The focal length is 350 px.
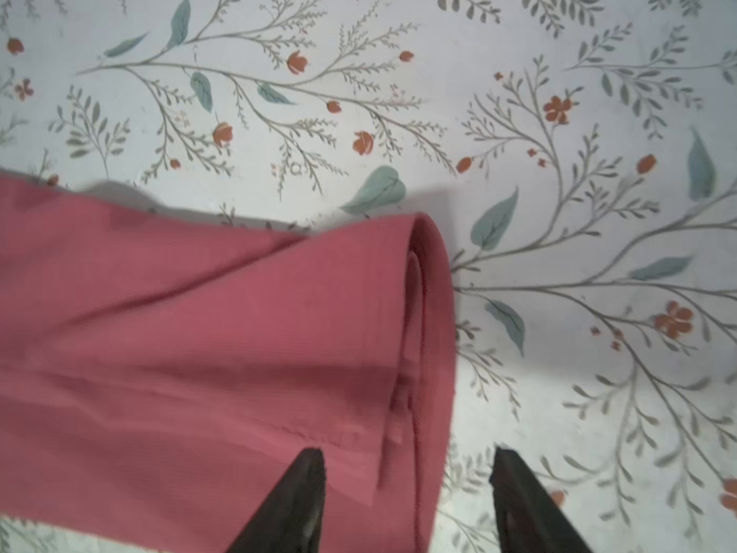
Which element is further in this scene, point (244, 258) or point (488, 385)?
point (244, 258)

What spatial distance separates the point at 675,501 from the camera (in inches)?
5.59

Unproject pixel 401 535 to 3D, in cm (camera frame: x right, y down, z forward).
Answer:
(1.7, 11.4, 16.7)

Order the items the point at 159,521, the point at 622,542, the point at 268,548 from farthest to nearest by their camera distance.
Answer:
the point at 159,521 → the point at 622,542 → the point at 268,548

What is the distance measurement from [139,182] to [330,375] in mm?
147

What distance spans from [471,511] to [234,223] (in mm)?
177

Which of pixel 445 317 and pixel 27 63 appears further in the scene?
pixel 27 63

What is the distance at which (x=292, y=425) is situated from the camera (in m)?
0.162

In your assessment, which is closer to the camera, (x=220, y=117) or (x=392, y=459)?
(x=392, y=459)

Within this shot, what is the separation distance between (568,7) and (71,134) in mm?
276

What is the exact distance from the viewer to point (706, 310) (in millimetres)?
142

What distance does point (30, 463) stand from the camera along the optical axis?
0.208 meters

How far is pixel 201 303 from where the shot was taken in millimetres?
184

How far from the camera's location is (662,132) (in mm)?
149

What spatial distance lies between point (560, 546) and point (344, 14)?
220mm

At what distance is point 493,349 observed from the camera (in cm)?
16.3

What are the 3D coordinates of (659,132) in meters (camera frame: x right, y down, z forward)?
(0.137, -0.063, 0.149)

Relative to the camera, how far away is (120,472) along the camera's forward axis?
196 millimetres

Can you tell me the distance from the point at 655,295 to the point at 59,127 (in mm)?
326

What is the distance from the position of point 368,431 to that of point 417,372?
33 mm

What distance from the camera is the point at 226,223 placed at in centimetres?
19.5

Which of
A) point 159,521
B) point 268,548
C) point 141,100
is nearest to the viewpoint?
point 268,548

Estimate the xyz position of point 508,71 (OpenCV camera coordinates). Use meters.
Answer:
(0.070, -0.095, 0.166)
